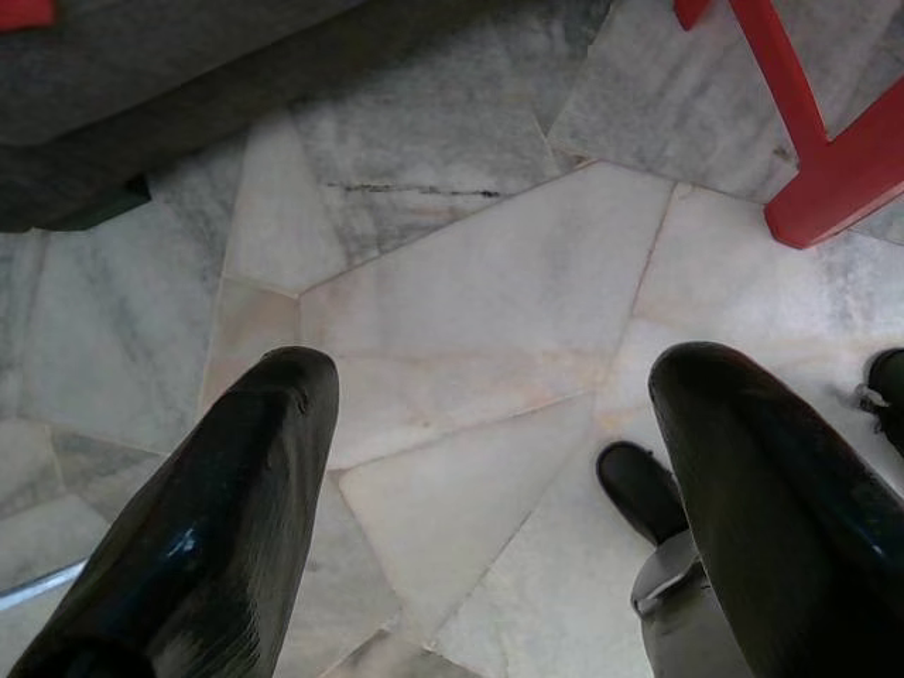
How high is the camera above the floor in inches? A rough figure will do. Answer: around 27 inches
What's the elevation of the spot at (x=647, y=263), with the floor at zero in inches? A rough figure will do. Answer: around 0 inches
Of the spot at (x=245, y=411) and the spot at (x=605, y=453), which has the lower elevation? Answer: the spot at (x=605, y=453)
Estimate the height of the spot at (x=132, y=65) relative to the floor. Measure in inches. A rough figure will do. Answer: around 11 inches
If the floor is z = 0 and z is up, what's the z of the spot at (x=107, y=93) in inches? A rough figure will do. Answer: around 11 inches
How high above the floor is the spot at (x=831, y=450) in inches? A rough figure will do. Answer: around 24 inches
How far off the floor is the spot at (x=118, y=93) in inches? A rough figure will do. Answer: around 10 inches
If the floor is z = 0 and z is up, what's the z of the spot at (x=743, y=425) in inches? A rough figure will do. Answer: around 24 inches
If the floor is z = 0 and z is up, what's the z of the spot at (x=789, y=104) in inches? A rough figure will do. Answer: around 4 inches
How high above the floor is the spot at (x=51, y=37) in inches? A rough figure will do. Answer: around 13 inches
